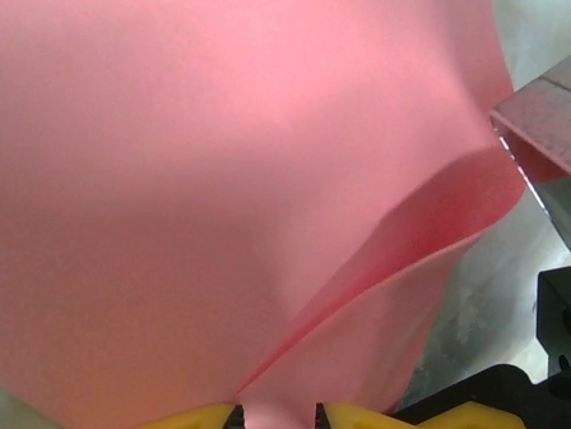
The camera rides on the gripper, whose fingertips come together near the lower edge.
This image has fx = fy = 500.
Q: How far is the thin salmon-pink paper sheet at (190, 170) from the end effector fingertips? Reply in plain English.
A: Right now, the thin salmon-pink paper sheet at (190, 170) is 5 centimeters from the gripper tips.
